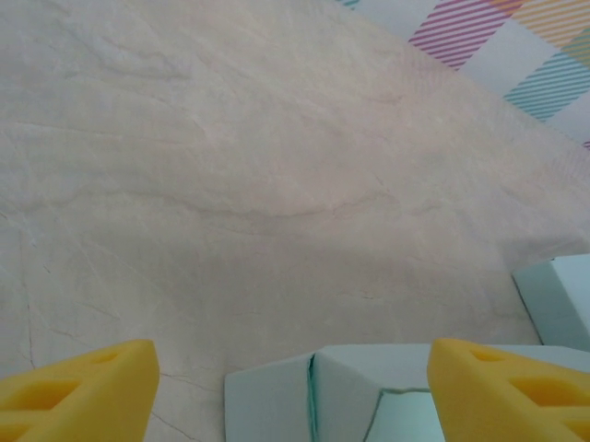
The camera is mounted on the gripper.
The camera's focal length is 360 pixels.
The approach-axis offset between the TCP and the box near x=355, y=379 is 0.016 meters.
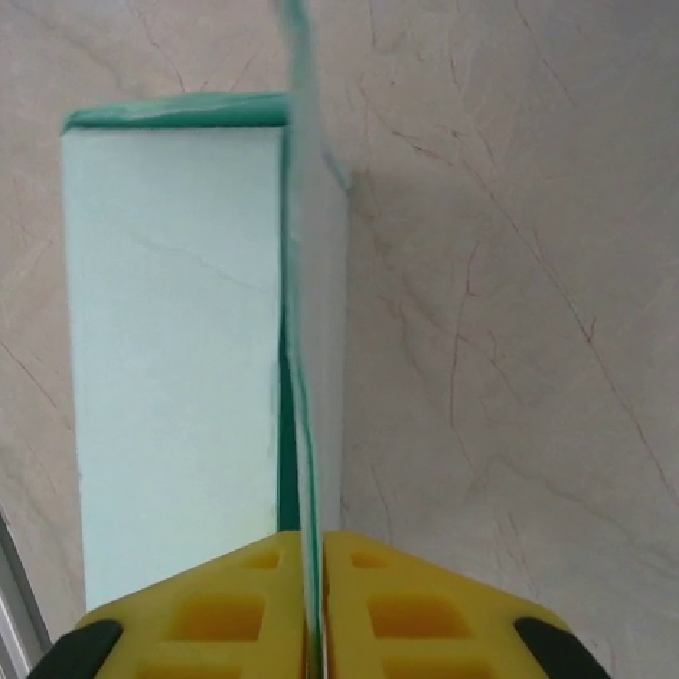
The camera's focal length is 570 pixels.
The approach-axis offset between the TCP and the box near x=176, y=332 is 0.022 meters.
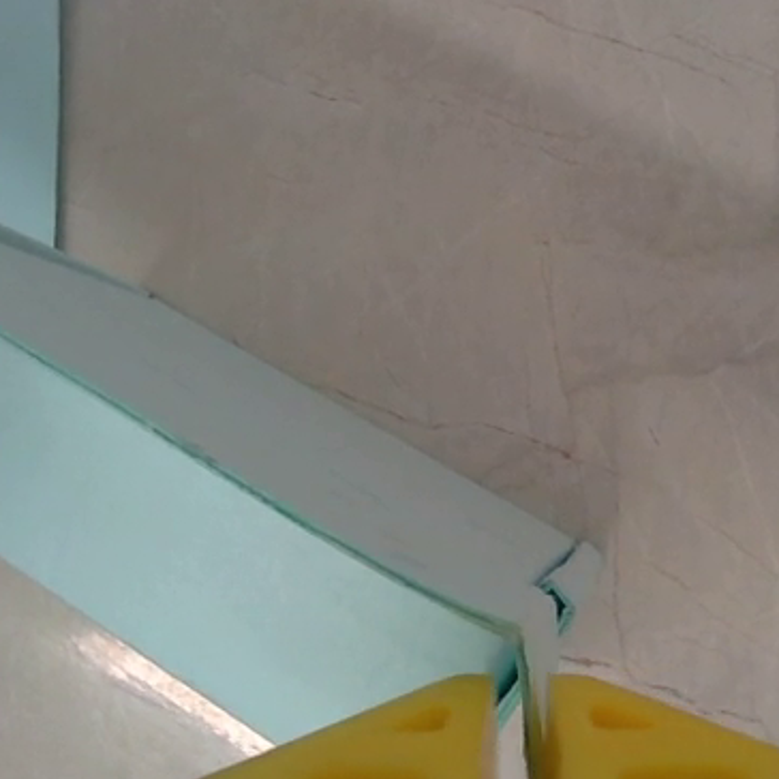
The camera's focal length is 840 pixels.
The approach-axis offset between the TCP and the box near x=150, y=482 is 0.031 meters.
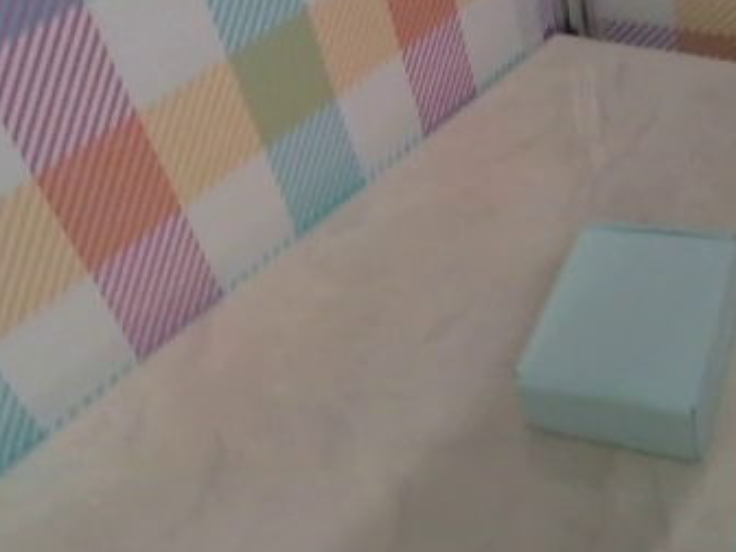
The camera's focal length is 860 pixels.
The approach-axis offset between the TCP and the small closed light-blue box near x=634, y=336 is 0.353 meters.
